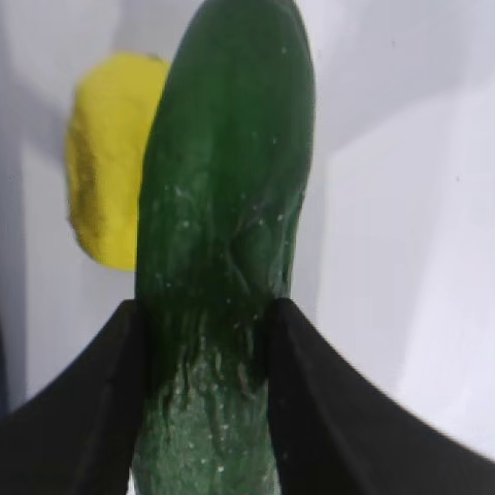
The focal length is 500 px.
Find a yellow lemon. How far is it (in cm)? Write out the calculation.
Location: (109, 186)
Endpoints: (91, 255), (126, 52)
Apparent size = sqrt((126 - 91)^2 + (255 - 52)^2) = 206 px
Physical size ≈ 6.2 cm
Depth = focal length * physical size / apparent size = 500 * 6.2 / 206 = 15.0 cm
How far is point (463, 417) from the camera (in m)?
0.18
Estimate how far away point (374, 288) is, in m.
0.18
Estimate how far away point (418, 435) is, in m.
0.07
